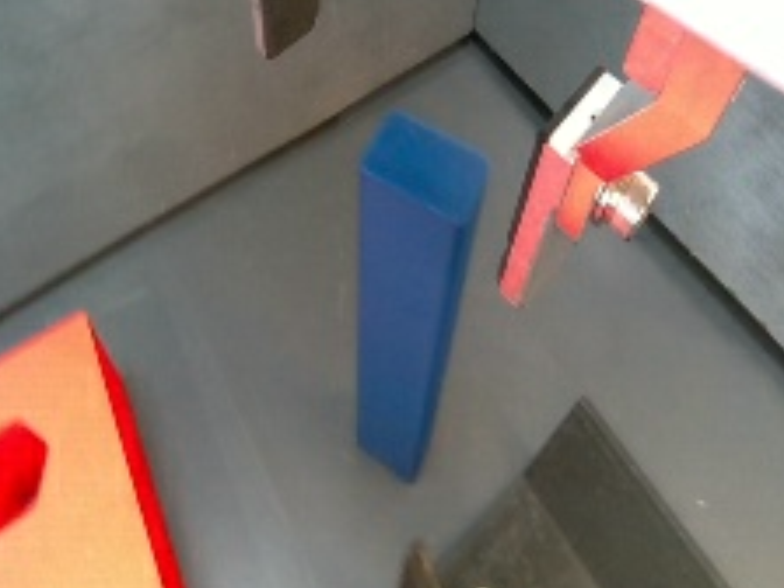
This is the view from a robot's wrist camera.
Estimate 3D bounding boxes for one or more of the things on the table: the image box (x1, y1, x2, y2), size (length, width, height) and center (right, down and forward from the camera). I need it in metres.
1. blue rectangular block: [357, 112, 486, 480], [0.033, 0.023, 0.150], [0.005, 0.011, 0.214] m

